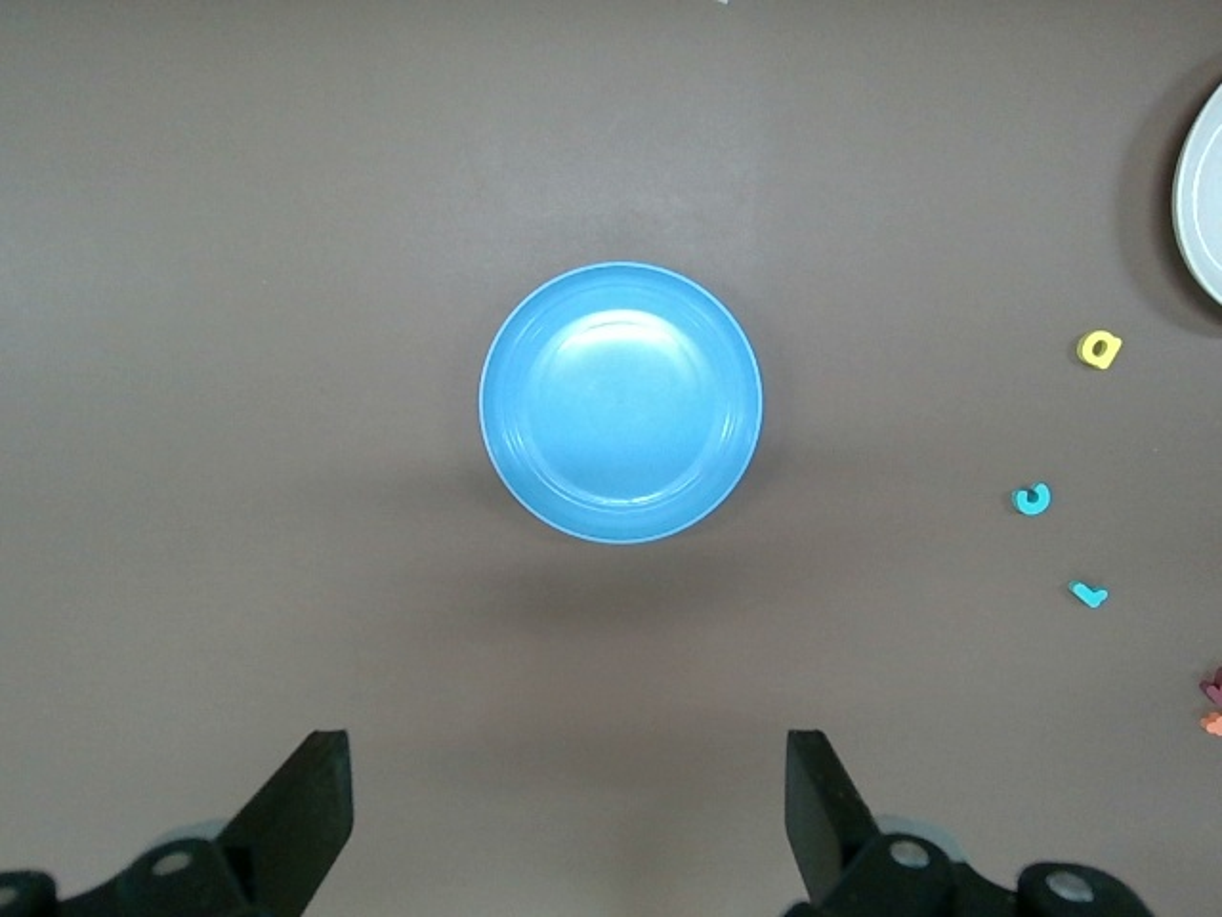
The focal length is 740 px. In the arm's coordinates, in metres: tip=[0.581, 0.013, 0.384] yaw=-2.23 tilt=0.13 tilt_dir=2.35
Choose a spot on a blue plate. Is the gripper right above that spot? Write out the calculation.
Blue plate: pixel (621, 400)
Spot straight below the gripper: (611, 439)
Error right in the picture ≈ 0.008 m
Error up in the picture ≈ 0.028 m
Picture right, in the arm's axes = (cos(yaw), sin(yaw)) = (cos(-2.23), sin(-2.23)) = (-0.612, -0.790)
Picture up, in the arm's axes = (-sin(yaw), cos(yaw)) = (0.790, -0.612)
Move = error right · picture right + error up · picture up = 0.008 · (-0.612, -0.790) + 0.028 · (0.790, -0.612) = (0.017, -0.023) m
Target = tip + move = (0.581, 0.013) + (0.017, -0.023) = (0.598, -0.010) m
Distance to move = √(0.017² + (-0.023)²) = 0.029 m
Lined up (within 0.02 m)? 0.029 ≥ 0.02, so no
